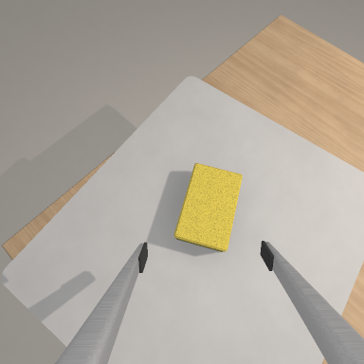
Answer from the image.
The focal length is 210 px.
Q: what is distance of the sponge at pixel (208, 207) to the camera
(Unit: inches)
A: 9.5 inches
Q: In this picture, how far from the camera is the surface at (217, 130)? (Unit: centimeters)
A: 30.9 centimeters
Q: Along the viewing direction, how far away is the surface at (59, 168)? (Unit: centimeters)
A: 110.4 centimeters
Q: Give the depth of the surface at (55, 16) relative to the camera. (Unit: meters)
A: 1.490 meters
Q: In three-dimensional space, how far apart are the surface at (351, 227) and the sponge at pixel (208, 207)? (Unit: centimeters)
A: 18.7 centimeters
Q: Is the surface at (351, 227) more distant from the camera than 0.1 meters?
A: yep
